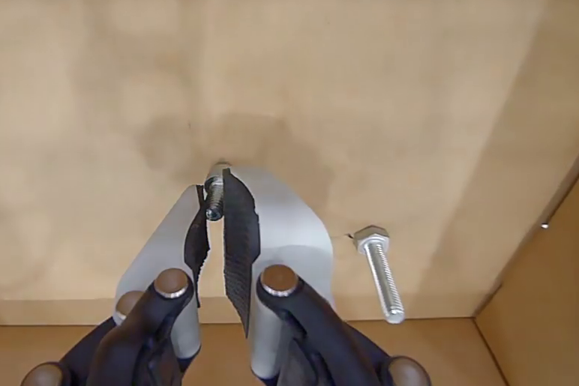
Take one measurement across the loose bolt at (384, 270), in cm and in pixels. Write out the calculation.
Real size ≈ 3.9 cm
Opposite edges: (365, 228), (405, 317)
Size in the image = √((405 − 365)² + (317 − 228)²) = 98 px
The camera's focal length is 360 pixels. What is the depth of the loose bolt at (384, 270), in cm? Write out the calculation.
Depth = focal length × real size / size in the image = 360 × 3.9 / 98 = 14.3 cm
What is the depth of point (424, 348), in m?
0.187
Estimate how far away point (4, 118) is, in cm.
11.9
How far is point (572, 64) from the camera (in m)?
0.106
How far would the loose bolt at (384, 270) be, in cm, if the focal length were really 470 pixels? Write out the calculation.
Depth = focal length × real size / size in the image = 470 × 3.9 / 98 = 18.7 cm
